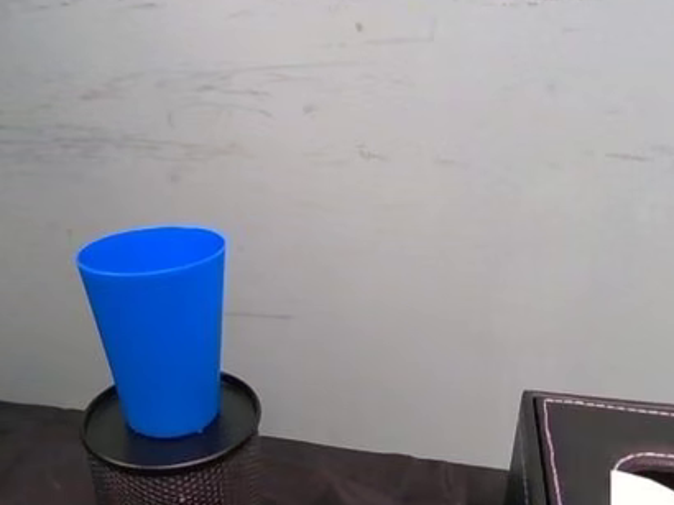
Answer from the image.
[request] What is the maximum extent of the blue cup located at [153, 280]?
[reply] It's 9.4 centimetres long.
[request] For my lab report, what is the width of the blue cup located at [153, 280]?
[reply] About 5.1 centimetres, judging by the image.
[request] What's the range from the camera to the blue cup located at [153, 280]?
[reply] Its depth is about 24.4 centimetres.
